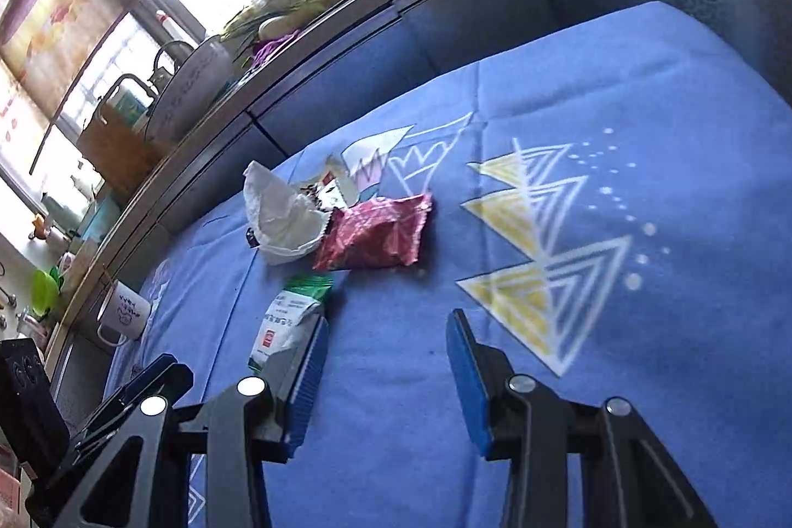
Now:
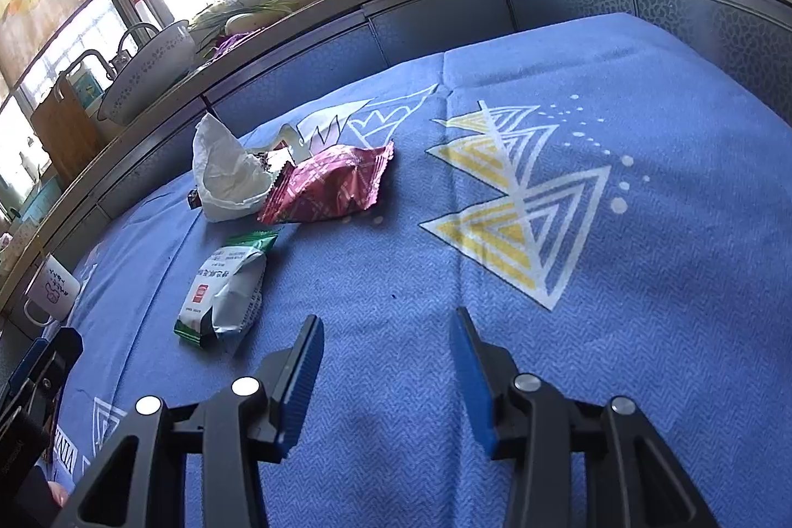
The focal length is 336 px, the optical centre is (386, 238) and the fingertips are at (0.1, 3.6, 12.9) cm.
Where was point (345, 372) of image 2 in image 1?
[390, 415]
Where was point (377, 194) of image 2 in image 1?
[418, 250]
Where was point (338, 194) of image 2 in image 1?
[383, 247]
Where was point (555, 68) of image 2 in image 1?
[588, 90]
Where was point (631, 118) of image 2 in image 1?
[663, 162]
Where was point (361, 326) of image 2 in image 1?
[405, 377]
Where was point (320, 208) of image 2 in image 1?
[368, 259]
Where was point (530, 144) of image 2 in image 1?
[557, 205]
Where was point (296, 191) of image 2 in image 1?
[345, 244]
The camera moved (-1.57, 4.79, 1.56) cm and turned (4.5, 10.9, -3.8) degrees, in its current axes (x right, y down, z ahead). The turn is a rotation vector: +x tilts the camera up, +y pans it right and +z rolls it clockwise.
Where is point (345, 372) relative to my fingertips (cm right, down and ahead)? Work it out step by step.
Same point in image 1: (390, 415)
Lens distortion: too large to triangulate
Estimated depth ~ 13.2 cm
Right of the camera ~ -1.7 cm
Down from the camera ~ 5.6 cm
From the fingertips = (right, down, depth) - fingertips = (-1.7, 5.6, 13.2) - (0.1, 3.6, 12.9) = (-1.8, 2.0, 0.3) cm
Would closing now pinch that exact spot? no
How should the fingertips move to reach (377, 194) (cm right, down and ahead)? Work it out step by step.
Same point in image 1: (418, 250)
Lens distortion: small
Without the rotation = (418, 250) rotated by (-4.5, -10.9, 3.8) degrees = (352, 277)
Parallax in y = 277 - 194 = 83 px
Pixels from centre = 277 - 238 = 39 px
Depth = (focal length * move down - pixels from centre * move ahead) / parallax = (336 * 4.79 - 39 * 1.56) / 83 = (1609.44 - 60.84) / 83 = 1548.6 / 83 = 18.7 cm
Right of the camera = (x - centre x) * depth / focal length = (377 - 386) * 18.7 / 336 = -0.5 cm
Down from the camera = (y - centre y) * depth / focal length = (194 - 238) * 18.7 / 336 = -2.4 cm
From the fingertips = (right, down, depth) - fingertips = (-0.5, -2.4, 18.7) - (0.1, 3.6, 12.9) = (-0.6, -6.0, 5.8) cm
Would closing now pinch that exact spot? no
